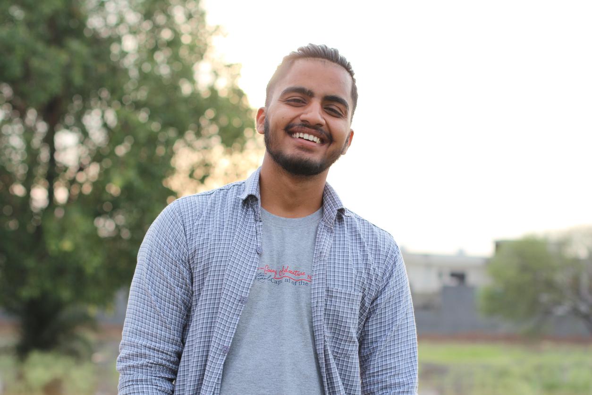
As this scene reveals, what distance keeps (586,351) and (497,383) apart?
12.0m

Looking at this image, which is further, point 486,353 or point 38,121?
point 486,353

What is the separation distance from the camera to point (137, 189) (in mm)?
10758

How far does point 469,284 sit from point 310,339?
3619cm

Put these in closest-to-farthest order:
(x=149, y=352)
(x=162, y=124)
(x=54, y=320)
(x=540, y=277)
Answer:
1. (x=149, y=352)
2. (x=162, y=124)
3. (x=54, y=320)
4. (x=540, y=277)

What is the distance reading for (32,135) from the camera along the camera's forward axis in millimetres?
11906

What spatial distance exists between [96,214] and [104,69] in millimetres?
2487

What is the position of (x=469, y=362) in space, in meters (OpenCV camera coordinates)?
(5.77, 5.46, 22.81)

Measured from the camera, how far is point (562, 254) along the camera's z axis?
82.3 ft

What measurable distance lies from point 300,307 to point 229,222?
0.34m

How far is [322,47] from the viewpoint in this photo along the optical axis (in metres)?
2.23

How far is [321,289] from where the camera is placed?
2.01m

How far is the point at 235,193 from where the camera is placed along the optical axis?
2.21m

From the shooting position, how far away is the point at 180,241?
79.4 inches

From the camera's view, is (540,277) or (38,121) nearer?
(38,121)

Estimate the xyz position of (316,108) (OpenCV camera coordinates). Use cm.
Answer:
(6, -28, 213)

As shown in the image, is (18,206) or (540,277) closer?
(18,206)

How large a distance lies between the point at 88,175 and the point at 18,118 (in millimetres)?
1687

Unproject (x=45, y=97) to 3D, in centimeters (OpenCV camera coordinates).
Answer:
(-401, -160, 1098)

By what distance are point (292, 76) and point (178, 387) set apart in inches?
39.4

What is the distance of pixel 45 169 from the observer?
40.8ft

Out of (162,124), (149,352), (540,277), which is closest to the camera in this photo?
(149,352)

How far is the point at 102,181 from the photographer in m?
11.2
